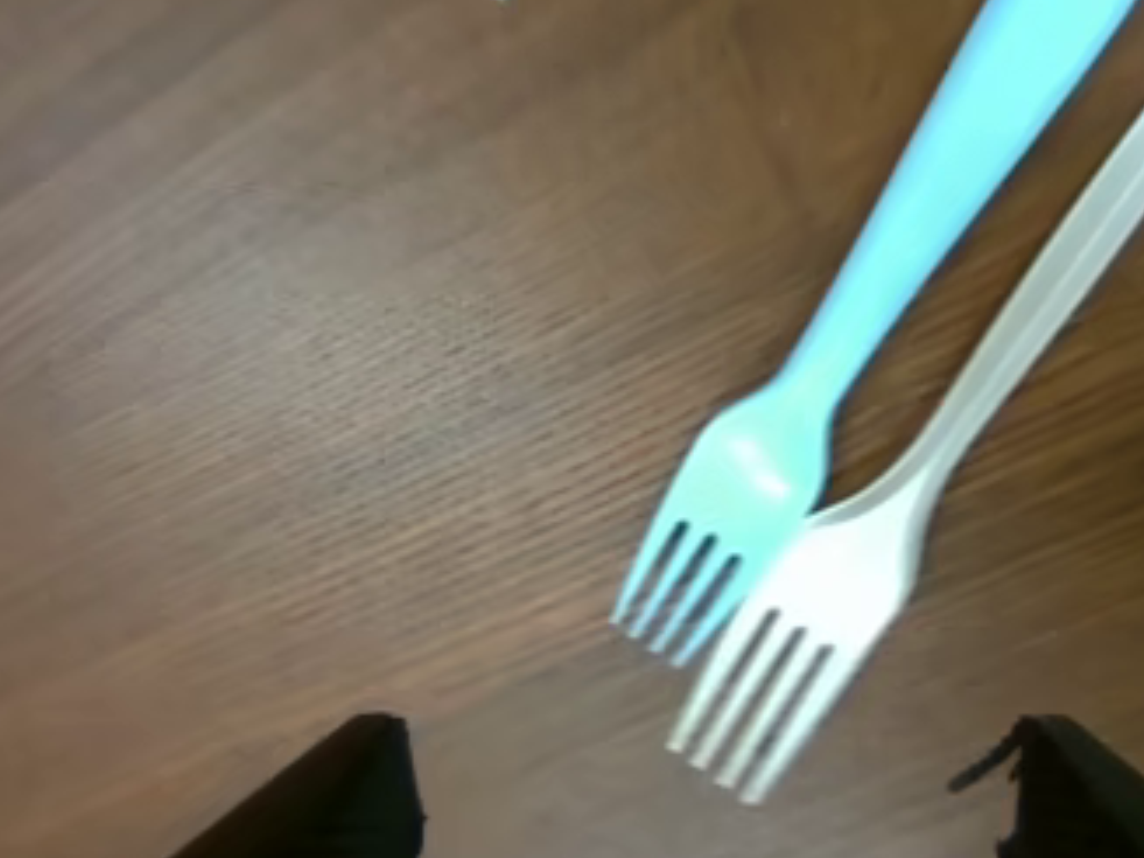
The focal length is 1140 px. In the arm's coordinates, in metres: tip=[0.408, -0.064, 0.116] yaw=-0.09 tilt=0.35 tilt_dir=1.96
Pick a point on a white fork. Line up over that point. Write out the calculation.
White fork: pixel (827, 604)
Spot straight below the gripper: (823, 446)
Offset right in the image ≈ 0.002 m
Offset up in the image ≈ -0.033 m
Image right, in the arm's axes = (cos(yaw), sin(yaw)) = (cos(-0.09), sin(-0.09)) = (0.996, -0.090)
Image up, in the arm's axes = (-sin(yaw), cos(yaw)) = (0.090, 0.996)
Move = offset right × image right + offset up × image up = 0.002 × (0.996, -0.090) + (-0.033) × (0.090, 0.996) = (-0.001, -0.033) m
New position = tip + move = (0.408, -0.064) + (-0.001, -0.033) = (0.407, -0.097) m
Length of the move = √((-0.001)² + (-0.033)²) = 0.033 m
Lined up before moving (within 0.02 m)? 0.033 ≥ 0.02, so no
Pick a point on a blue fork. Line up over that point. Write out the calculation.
Blue fork: pixel (746, 481)
Spot straight below the gripper: (823, 446)
Offset right in the image ≈ -0.014 m
Offset up in the image ≈ -0.008 m
Image right, in the arm's axes = (cos(yaw), sin(yaw)) = (cos(-0.09), sin(-0.09)) = (0.996, -0.090)
Image up, in the arm's axes = (-sin(yaw), cos(yaw)) = (0.090, 0.996)
Move = offset right × image right + offset up × image up = -0.014 × (0.996, -0.090) + (-0.008) × (0.090, 0.996) = (-0.015, -0.007) m
New position = tip + move = (0.408, -0.064) + (-0.015, -0.007) = (0.393, -0.071) m
Length of the move = √((-0.015)² + (-0.007)²) = 0.017 m
Lined up before moving (within 0.02 m)? 0.017 < 0.02, so yes
